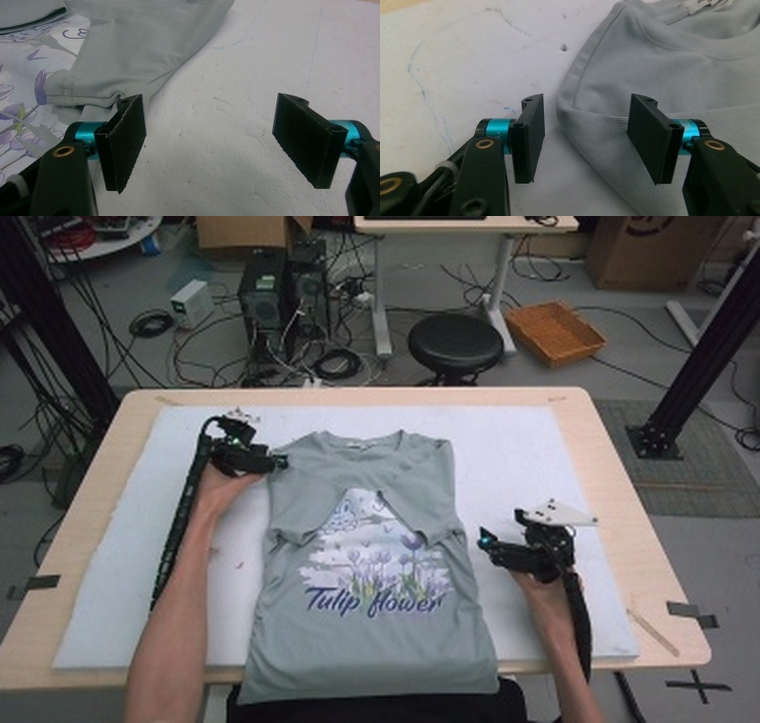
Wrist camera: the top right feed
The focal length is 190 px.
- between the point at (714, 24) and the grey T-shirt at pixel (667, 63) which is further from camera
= point at (714, 24)
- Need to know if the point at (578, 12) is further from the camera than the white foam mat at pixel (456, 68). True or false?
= True.
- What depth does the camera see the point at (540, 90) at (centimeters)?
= 12.1
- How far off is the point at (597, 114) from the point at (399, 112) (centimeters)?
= 10.9
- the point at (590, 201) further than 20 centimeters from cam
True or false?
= False.
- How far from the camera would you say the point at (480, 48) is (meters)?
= 0.132
